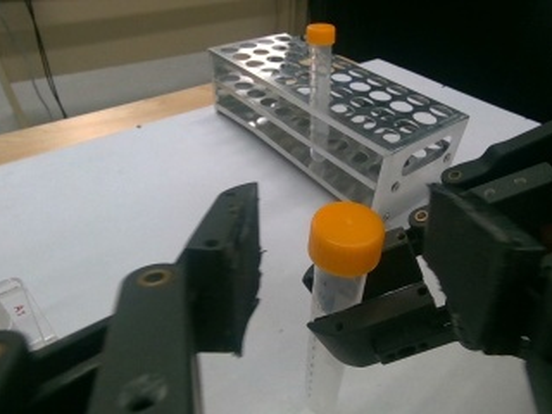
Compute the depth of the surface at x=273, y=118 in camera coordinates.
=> It's about 0.346 metres away.
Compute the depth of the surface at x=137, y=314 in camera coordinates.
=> It's about 0.063 metres away.
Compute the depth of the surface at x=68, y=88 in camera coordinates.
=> It's about 2.131 metres away.
